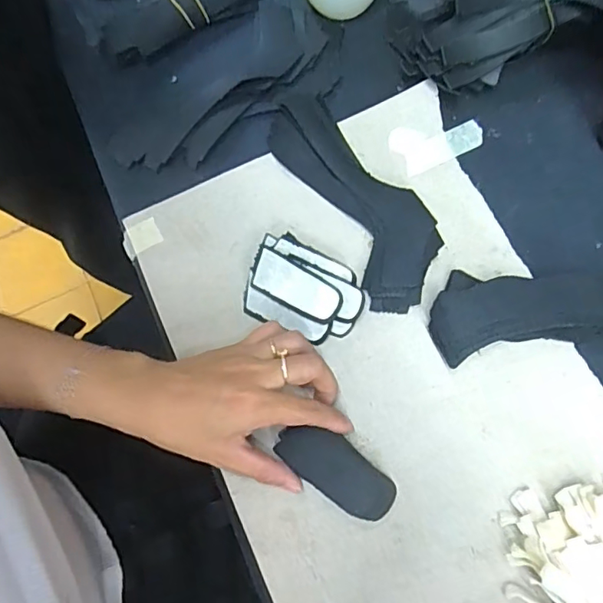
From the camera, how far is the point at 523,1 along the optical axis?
0.38 metres

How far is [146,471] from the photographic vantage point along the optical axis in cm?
44.2

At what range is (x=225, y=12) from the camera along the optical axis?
0.46 meters

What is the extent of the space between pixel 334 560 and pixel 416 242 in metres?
0.23

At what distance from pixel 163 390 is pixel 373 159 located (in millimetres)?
243

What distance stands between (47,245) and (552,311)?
48.27 inches

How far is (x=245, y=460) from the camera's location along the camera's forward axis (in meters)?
0.34

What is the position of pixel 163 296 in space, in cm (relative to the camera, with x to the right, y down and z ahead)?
(-10.5, -0.4, 40.5)

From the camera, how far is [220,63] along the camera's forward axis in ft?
1.47

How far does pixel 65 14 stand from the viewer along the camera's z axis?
1.582 feet

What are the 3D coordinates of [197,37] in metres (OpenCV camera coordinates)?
(-0.092, -0.234, 0.460)

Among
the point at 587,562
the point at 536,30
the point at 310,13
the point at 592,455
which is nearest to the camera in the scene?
the point at 587,562

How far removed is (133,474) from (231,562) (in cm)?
12.1

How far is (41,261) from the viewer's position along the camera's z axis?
1.30 meters

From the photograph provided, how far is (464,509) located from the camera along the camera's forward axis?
0.35m

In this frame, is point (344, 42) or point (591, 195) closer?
point (591, 195)

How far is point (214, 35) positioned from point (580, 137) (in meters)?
0.33

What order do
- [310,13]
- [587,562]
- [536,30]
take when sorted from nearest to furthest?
1. [587,562]
2. [536,30]
3. [310,13]

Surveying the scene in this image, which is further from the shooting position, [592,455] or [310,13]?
[310,13]

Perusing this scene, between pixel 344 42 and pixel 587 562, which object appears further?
pixel 344 42

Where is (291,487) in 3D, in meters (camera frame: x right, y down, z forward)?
(-0.007, 0.126, 0.355)

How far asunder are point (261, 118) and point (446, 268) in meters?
0.20

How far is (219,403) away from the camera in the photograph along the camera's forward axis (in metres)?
0.33
